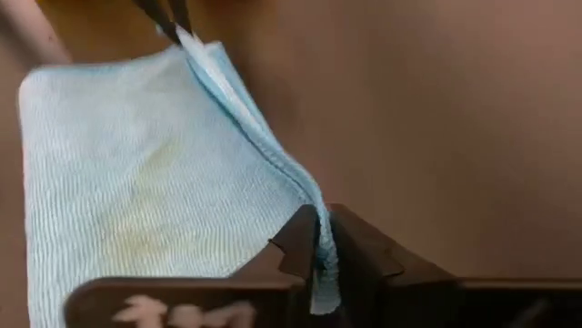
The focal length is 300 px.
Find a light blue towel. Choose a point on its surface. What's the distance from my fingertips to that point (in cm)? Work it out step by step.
Where the fingertips would meet: pixel (320, 216), depth ≈ 10.9 cm
Light blue towel: pixel (166, 185), depth ≈ 17.0 cm
Forward = object depth - fingertip depth = 17.0 - 10.9 = 6.1 cm
Right of the fingertips ≈ -8.3 cm
Down from the fingertips ≈ -0.7 cm
Distance = sqrt(forward^2 + right^2 + down^2) = sqrt(6.1^2 + (-8.3)^2 + (-0.7)^2) = 10.3 cm
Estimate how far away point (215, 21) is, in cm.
24.1
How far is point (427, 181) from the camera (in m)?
0.16
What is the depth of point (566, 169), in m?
0.16
